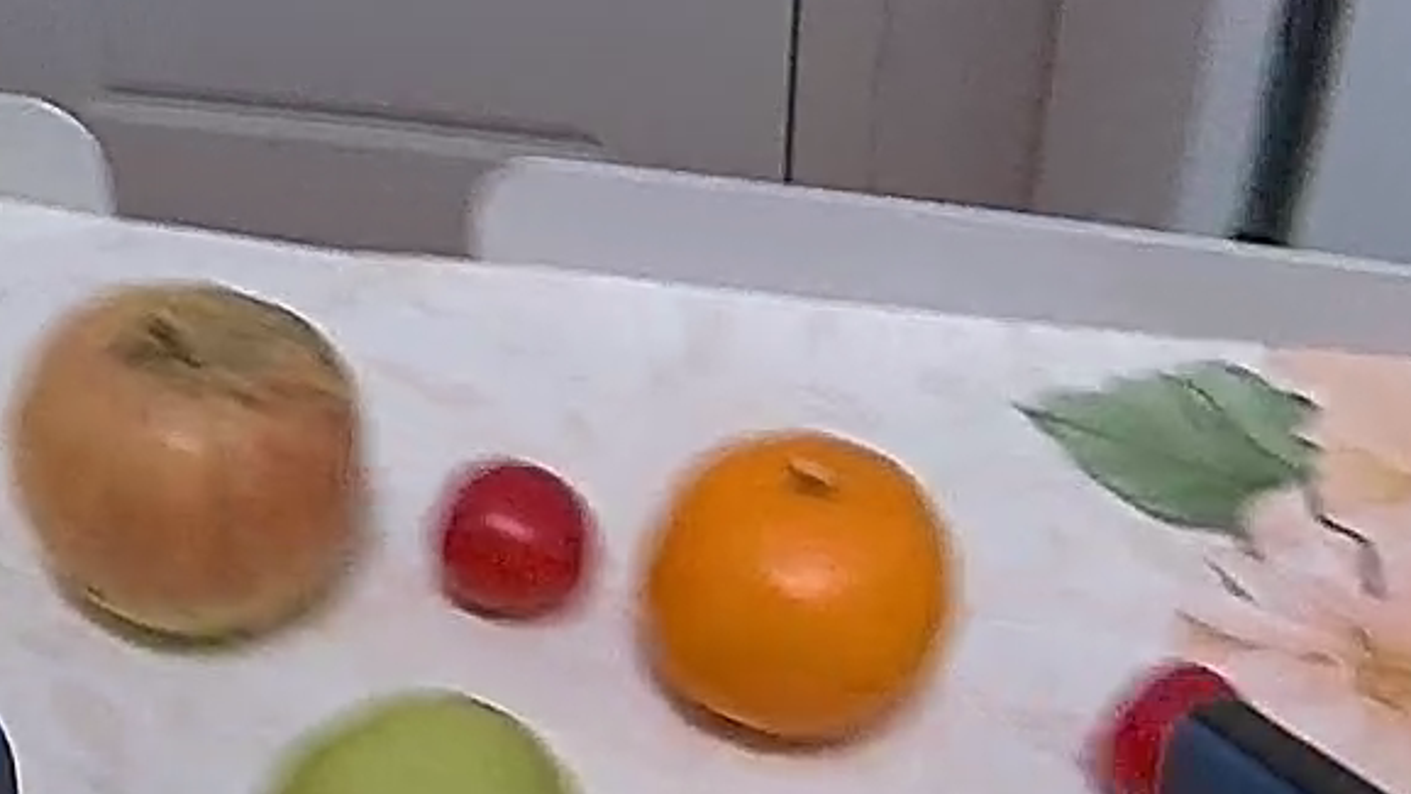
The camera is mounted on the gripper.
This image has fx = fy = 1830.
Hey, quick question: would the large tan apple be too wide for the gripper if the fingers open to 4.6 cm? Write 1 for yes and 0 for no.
1
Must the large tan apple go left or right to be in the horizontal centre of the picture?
right
